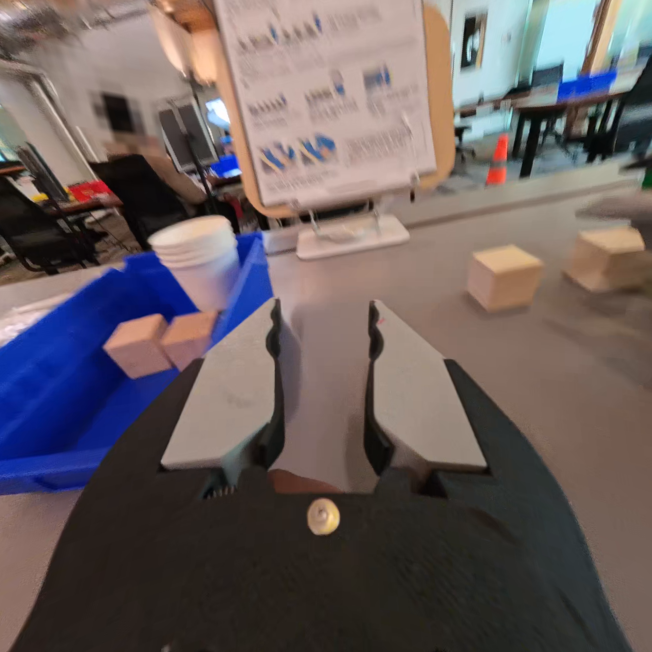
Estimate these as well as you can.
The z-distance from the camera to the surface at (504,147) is 160.1 cm.
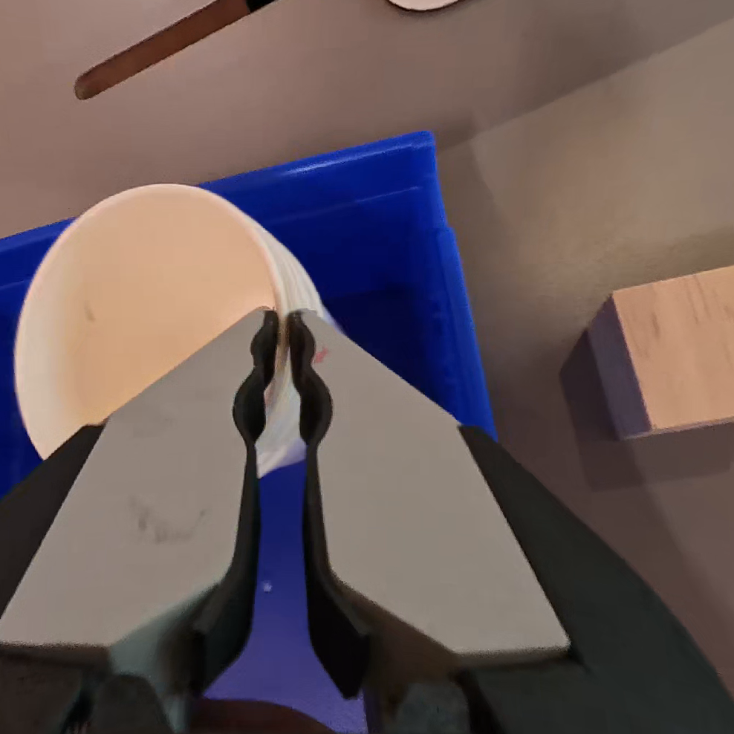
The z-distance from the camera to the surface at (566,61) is 30.6 cm.
